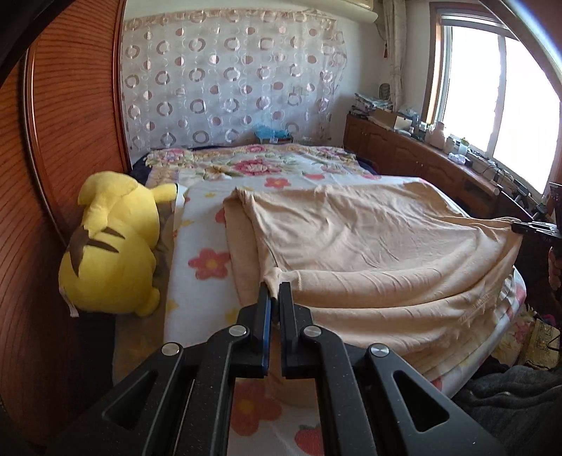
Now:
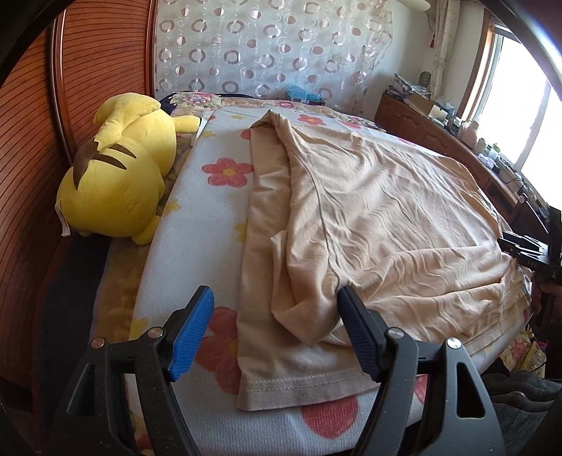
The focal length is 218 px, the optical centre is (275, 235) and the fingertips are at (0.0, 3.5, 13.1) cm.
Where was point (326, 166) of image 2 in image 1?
[286, 240]
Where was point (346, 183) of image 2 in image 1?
[308, 248]
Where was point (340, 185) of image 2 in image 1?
[301, 253]
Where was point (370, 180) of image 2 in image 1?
[332, 239]
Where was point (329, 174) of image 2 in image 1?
[290, 246]
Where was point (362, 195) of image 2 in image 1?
[323, 259]
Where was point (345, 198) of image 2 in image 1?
[306, 266]
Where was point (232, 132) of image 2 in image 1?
[207, 216]
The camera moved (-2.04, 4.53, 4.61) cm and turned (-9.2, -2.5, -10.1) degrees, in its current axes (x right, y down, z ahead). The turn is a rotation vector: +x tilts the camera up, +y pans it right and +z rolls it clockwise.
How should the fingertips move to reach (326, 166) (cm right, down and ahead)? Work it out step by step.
Match in image 1: (286, 240)
Lens distortion: too large to triangulate
Depth by eye ≈ 22.3 cm
Right of the camera ≈ 5.5 cm
Down from the camera ≈ -7.5 cm
From the fingertips = (right, down, depth) - fingertips = (5.5, -7.5, 22.3) - (0.0, 3.5, 13.1) = (5.5, -11.0, 9.2) cm
Between the fingers? no
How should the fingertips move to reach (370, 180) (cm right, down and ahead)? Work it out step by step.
Match in image 1: (332, 239)
Lens distortion: too large to triangulate
Depth by eye ≈ 23.3 cm
Right of the camera ≈ 11.1 cm
Down from the camera ≈ -6.6 cm
From the fingertips = (right, down, depth) - fingertips = (11.1, -6.6, 23.3) - (0.0, 3.5, 13.1) = (11.1, -10.1, 10.2) cm
Between the fingers? no
